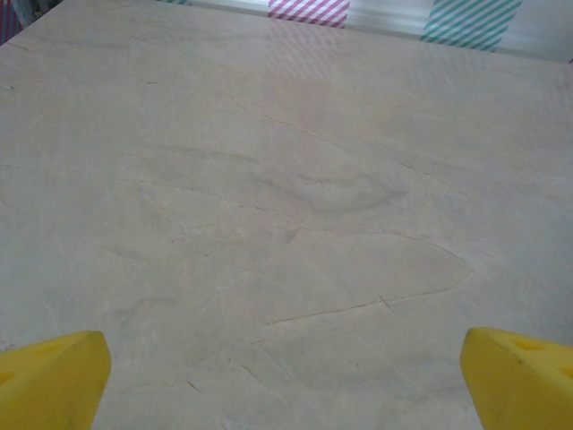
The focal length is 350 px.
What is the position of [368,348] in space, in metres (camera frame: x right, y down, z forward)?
(0.040, 0.060, 0.159)

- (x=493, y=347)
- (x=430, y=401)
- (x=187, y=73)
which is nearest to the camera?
(x=493, y=347)

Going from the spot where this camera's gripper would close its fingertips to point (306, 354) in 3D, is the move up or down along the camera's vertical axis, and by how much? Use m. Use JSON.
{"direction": "down", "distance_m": 0.026}

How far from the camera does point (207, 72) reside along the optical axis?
295mm

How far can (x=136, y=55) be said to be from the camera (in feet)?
0.99

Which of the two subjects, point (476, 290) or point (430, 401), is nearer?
point (430, 401)

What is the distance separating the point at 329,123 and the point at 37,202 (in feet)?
0.65

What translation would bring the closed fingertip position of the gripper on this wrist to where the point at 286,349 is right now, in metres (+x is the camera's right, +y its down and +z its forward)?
(0.001, 0.024, 0.062)

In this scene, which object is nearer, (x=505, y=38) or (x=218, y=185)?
(x=218, y=185)

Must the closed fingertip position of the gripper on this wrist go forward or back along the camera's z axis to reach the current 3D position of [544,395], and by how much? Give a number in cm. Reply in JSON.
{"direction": "back", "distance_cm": 2.7}

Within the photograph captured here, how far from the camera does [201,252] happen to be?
182mm

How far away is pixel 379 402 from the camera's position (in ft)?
0.47

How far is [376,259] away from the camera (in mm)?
190

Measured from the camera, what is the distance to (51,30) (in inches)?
12.39

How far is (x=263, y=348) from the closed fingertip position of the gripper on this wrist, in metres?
0.07

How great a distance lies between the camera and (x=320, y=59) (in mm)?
329

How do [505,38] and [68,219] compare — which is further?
[505,38]

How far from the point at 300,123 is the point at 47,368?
0.22 metres

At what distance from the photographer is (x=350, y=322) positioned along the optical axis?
166mm

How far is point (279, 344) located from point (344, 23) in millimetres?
368

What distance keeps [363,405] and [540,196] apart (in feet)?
0.63

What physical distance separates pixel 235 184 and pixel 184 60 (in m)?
0.16

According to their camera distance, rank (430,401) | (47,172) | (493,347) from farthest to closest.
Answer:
(47,172) > (430,401) > (493,347)

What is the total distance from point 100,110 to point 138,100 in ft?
0.09

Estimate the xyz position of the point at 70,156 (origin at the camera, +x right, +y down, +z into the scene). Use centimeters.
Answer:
(-13.1, -3.7, 21.7)

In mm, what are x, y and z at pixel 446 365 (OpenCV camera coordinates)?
(74, 68, 157)

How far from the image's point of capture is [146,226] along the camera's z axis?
0.19 meters
